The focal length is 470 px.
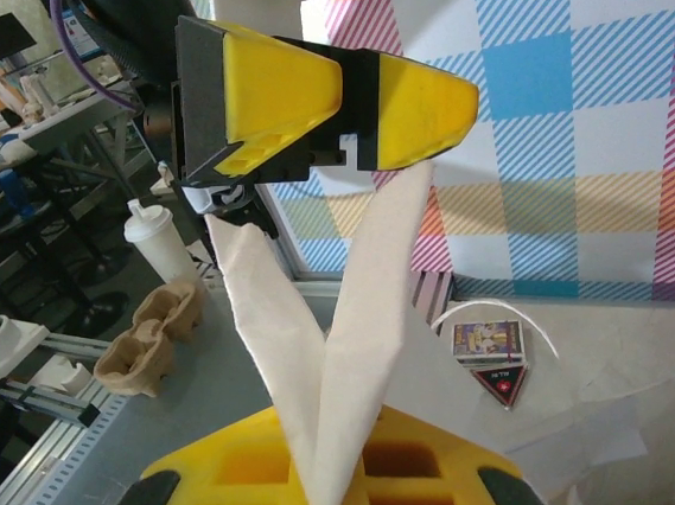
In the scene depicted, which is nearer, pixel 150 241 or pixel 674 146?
pixel 674 146

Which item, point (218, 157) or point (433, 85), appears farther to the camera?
point (433, 85)

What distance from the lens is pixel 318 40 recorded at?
1.847ft

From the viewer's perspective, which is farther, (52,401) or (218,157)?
(52,401)

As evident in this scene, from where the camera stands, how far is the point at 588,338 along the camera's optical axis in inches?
23.00

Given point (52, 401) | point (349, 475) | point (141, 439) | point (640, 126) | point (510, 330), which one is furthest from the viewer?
point (52, 401)

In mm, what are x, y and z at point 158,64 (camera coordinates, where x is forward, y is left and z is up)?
(251, 99, 104)

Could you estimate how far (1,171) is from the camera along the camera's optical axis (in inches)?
85.85

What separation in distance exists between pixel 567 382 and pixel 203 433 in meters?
0.477

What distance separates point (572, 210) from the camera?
605mm

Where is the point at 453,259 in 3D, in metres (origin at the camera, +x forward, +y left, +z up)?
(0.731, -0.180, -0.010)

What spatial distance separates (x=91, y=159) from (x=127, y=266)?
1.031 meters

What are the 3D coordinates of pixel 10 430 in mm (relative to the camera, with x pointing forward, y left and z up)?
(1049, 760, -415)

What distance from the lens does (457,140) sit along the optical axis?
0.209 meters

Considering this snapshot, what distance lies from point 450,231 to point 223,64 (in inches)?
23.20

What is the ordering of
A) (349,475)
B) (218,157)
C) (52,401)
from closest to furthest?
(349,475)
(218,157)
(52,401)

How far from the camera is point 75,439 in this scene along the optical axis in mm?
714

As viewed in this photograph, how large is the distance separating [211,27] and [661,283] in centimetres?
68.9

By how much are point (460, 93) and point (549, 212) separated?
0.475 metres

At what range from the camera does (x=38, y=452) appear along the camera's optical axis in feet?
2.349

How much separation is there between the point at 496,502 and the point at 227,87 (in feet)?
0.427

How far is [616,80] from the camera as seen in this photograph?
48.8 cm

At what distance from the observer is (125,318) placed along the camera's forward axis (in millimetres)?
2339
